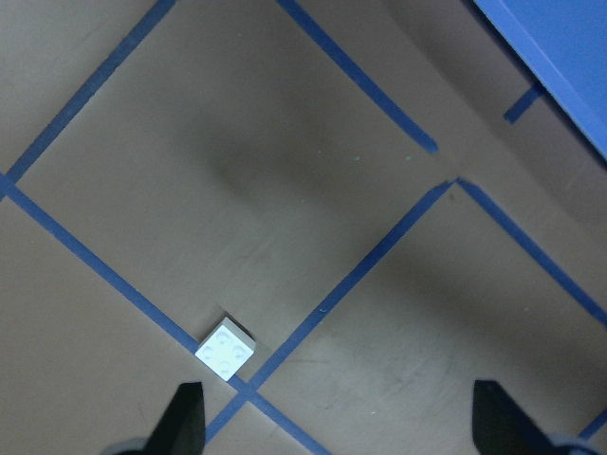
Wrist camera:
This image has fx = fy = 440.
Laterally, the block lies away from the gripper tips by seventy-two millimetres to the left.
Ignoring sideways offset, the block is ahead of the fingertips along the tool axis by one hundred seventy-six millimetres.
